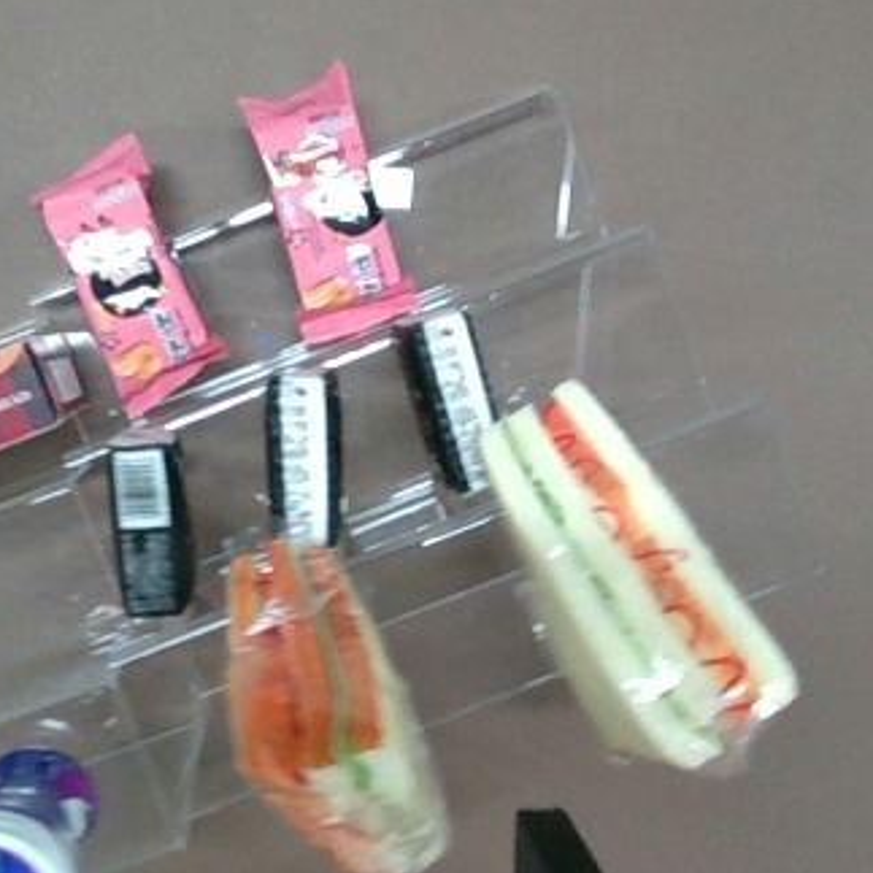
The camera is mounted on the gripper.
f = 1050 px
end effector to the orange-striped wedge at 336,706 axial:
17.6 cm
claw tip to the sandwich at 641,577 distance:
23.9 cm
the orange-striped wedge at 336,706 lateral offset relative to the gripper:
2.5 cm right
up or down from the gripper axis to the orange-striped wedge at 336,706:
down
